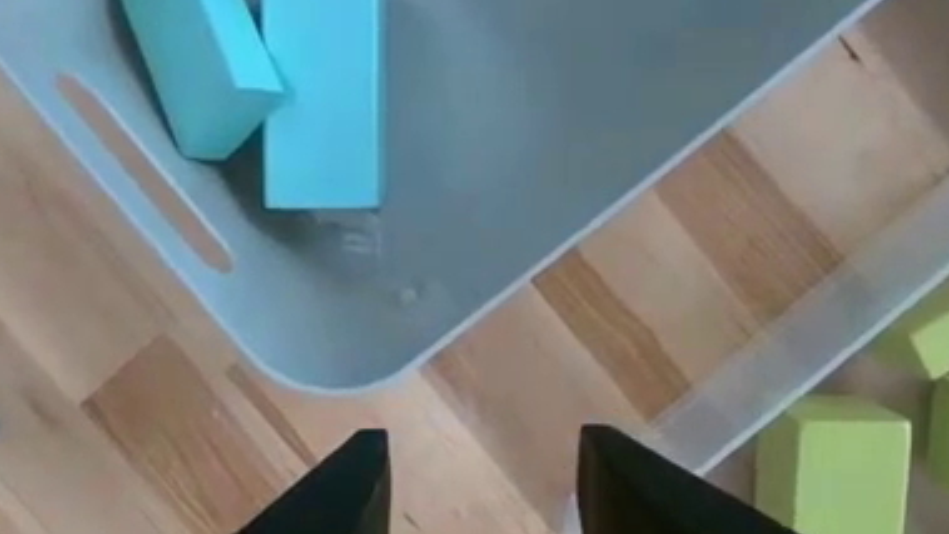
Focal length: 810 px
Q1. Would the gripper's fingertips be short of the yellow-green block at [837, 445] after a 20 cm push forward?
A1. No.

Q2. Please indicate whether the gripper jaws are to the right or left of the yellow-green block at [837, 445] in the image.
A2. Left.

